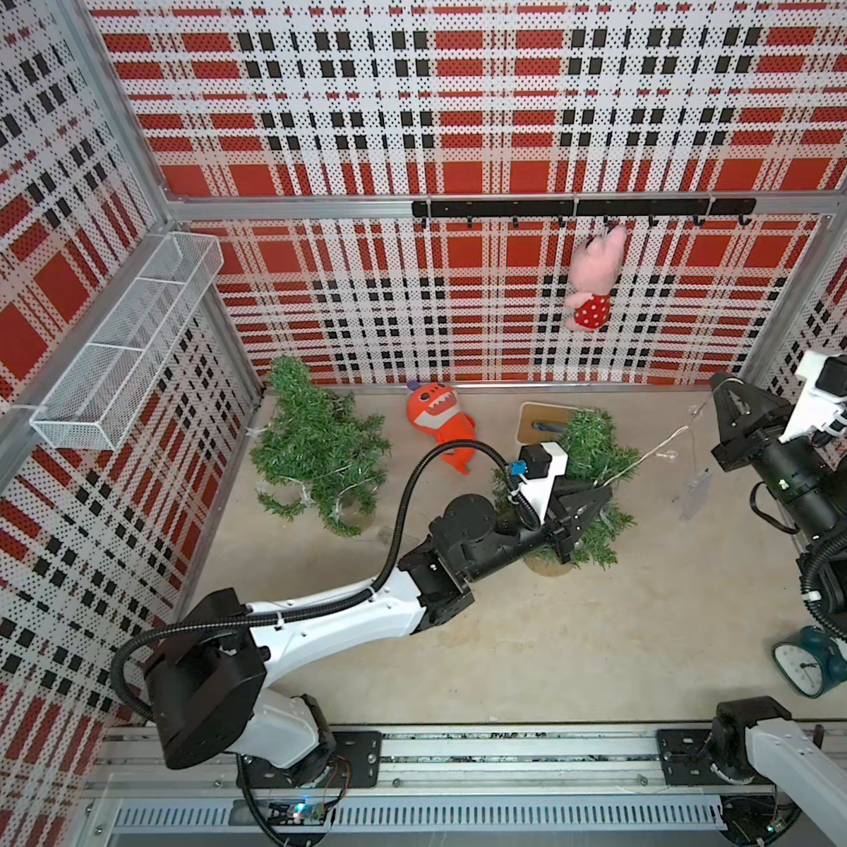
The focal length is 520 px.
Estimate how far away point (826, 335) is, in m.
0.996
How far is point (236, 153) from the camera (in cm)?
85.9
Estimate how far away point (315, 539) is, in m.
0.974
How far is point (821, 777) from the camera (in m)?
0.540
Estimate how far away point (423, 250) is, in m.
1.012
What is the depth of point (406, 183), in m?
0.902
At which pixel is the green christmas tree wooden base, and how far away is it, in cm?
(311, 425), 76.8 cm
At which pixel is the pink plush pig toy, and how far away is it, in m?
(596, 266), 0.925 m
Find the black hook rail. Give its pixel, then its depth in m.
(697, 207), 0.900 m
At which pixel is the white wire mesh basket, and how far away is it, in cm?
(175, 283), 79.1 cm
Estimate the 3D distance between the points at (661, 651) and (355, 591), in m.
0.567
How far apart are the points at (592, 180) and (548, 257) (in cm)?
16.6
